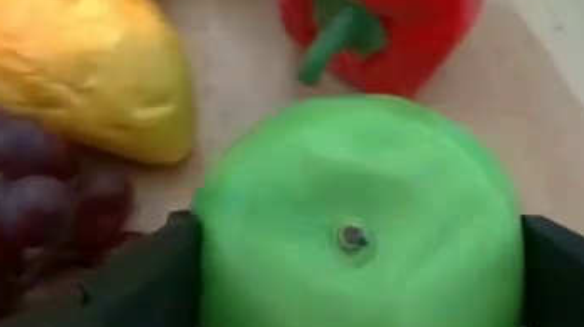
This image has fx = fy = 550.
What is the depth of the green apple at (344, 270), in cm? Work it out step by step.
Actual size ≈ 5.6 cm
Opposite edges: (201, 277), (522, 263)
Apparent size = sqrt((522 - 201)^2 + (277 - 263)^2) = 321 px
Depth = focal length * actual size / apparent size = 550 * 5.6 / 321 = 9.6 cm
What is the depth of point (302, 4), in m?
0.179
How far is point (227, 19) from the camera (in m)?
0.223
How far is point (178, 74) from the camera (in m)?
0.165
